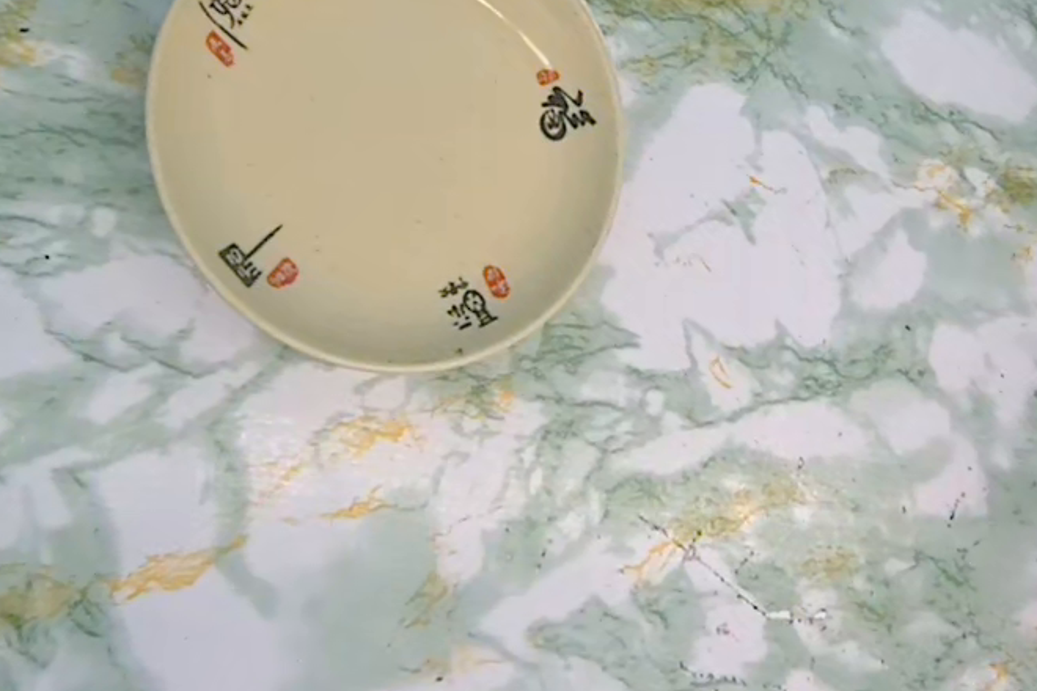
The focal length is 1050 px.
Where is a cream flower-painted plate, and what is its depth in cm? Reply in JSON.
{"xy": [388, 107], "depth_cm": 35.6}
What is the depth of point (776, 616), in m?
0.395
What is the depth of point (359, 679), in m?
0.333
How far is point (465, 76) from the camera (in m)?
0.369
